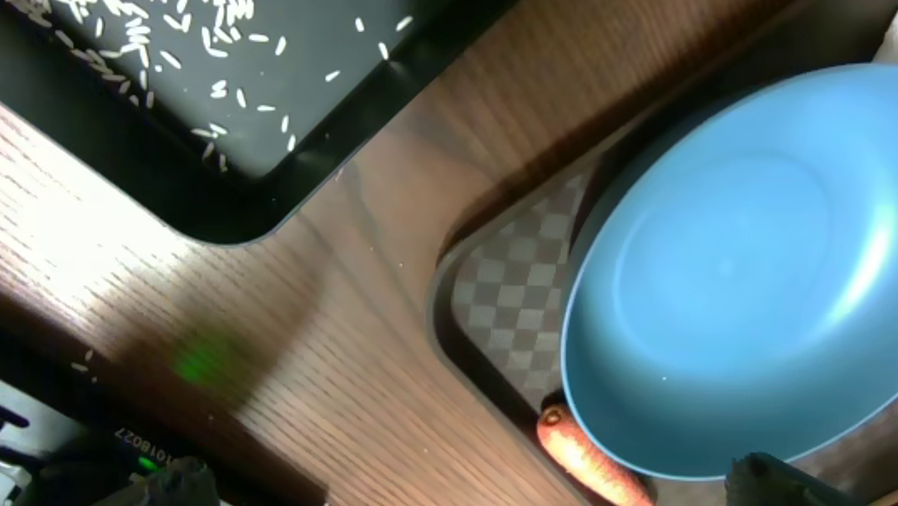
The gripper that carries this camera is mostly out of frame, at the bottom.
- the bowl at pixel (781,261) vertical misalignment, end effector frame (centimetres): down: 3.3
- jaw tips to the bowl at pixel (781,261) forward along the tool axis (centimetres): 18.1
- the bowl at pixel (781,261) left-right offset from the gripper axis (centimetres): right: 15.9
